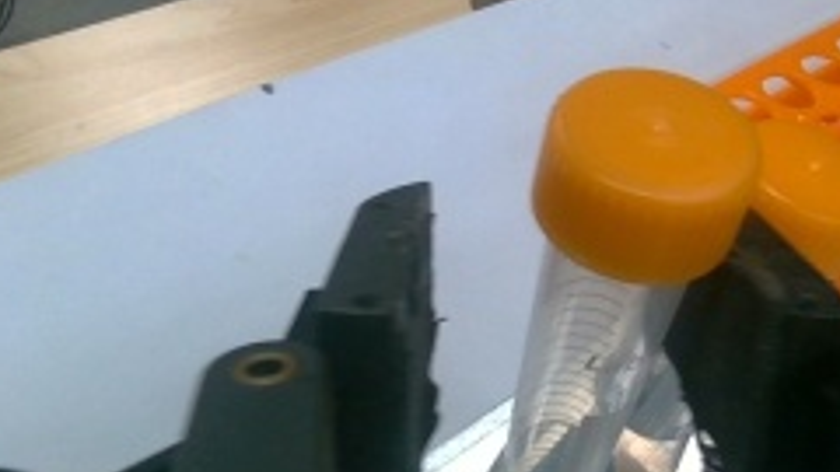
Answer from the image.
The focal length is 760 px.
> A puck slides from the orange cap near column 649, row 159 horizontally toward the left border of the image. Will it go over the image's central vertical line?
Yes.
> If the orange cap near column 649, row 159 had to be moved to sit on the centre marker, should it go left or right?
Left.
